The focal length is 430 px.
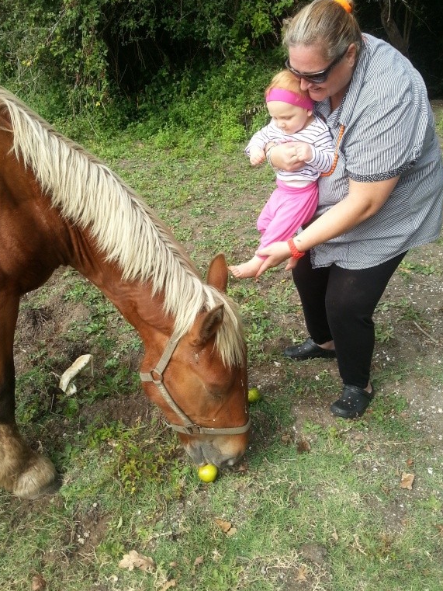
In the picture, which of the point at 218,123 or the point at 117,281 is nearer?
the point at 117,281

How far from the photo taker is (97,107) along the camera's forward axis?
331 inches

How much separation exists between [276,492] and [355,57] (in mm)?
2202

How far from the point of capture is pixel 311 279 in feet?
9.03

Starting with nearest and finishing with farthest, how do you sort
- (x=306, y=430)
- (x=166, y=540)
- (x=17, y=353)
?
(x=166, y=540)
(x=306, y=430)
(x=17, y=353)

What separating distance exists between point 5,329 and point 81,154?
947 millimetres

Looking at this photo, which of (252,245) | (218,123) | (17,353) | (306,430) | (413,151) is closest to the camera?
(413,151)

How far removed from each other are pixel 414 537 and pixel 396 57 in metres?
2.28

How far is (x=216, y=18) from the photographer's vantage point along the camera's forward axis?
314 inches

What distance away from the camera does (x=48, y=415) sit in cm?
295

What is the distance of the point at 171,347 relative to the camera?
6.41 ft

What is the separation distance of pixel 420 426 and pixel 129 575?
189 cm

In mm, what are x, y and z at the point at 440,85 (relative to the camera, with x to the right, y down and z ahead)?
(6774, -6506, 13202)

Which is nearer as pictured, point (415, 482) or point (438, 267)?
point (415, 482)

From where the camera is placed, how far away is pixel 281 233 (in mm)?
2232

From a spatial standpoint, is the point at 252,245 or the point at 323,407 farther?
the point at 252,245

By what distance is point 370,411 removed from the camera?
2.79 m

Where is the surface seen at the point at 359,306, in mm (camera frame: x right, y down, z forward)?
(749, 59, 2301)

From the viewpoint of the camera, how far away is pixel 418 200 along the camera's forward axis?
6.95 feet

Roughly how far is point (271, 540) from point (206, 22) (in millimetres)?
8869

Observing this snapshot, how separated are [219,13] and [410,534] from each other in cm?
878

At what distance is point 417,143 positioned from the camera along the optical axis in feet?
5.99

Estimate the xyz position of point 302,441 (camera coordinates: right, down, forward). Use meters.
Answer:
(0.51, 0.91, 2.65)
